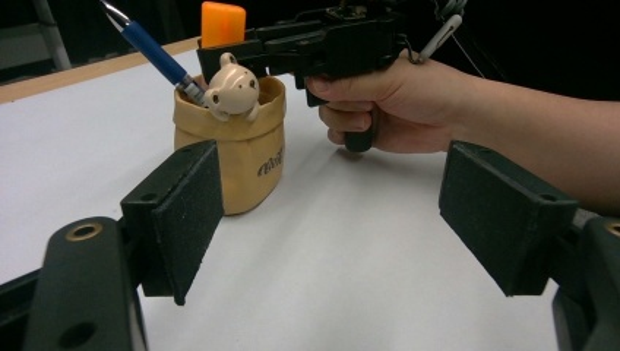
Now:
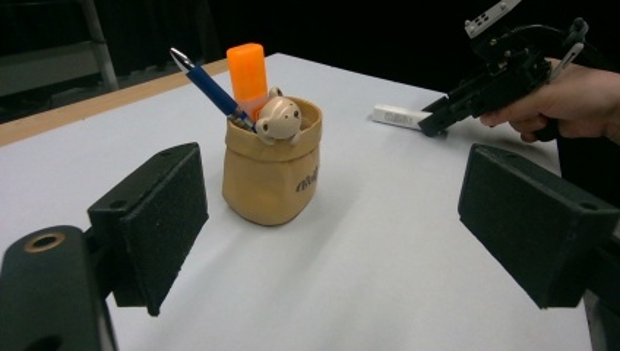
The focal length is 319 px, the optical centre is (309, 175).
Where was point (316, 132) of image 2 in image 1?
[278, 107]
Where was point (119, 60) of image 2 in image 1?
[73, 46]
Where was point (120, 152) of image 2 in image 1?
[57, 138]
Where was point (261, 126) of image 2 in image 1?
[209, 97]
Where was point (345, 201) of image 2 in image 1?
[314, 185]
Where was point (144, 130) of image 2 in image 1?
[87, 114]
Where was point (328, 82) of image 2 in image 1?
hidden
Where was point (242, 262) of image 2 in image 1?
hidden
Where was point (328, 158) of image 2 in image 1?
[296, 141]
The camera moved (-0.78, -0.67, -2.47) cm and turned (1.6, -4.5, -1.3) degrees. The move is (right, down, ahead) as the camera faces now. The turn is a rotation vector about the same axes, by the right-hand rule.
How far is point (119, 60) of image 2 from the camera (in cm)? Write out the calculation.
Match in image 1: (73, 46)
Lens distortion: small
Corrected for the turn = (73, 46) rotated by (-1.6, 4.5, 1.3) degrees = (115, 58)
Parallax in x = 115 − 119 = -4 px, too small to triangulate
Depth ≈ 211.3 cm
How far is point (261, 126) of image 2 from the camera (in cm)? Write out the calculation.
Match in image 1: (209, 97)
Lens distortion: small
Corrected for the turn = (209, 97) rotated by (-1.6, 4.5, 1.3) degrees = (238, 106)
Parallax in x = 238 − 261 = -23 px
Pixels from centre = 238 − 309 = -71 px
Depth = (focal length × move right − pixels from centre × move ahead) / parallax = (319 × (-0.78) − (-71) × (-2.47)) / (-23) = (-248.82 − 175.37) / (-23) = -424.19 / (-23) = 18.4 cm
